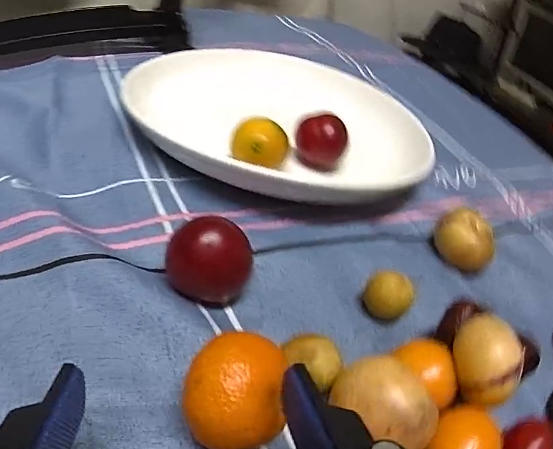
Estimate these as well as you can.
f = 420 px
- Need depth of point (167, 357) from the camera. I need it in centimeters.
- 16.4 cm.
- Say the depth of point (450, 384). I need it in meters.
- 0.153 m.
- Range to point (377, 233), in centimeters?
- 26.5 cm.
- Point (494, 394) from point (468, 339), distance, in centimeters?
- 2.6 cm.
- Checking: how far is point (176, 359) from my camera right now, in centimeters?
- 16.4 cm.
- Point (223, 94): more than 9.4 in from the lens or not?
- Yes.
